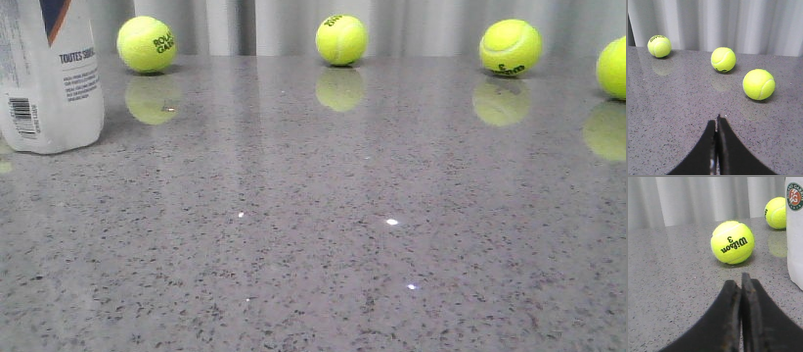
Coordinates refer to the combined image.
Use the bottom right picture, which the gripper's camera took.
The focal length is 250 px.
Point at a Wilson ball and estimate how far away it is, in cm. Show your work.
Pixel: (732, 242)
Opposite edges: (710, 242), (754, 242)
Span in pixels = 754 - 710 = 44 px
True span ≈ 6.7 cm
Distance from the camera = focal length * true span / span in pixels = 250 * 6.7 / 44 = 38.1 cm
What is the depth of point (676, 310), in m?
0.295
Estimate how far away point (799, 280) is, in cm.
30.2
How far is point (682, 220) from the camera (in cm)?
68.5
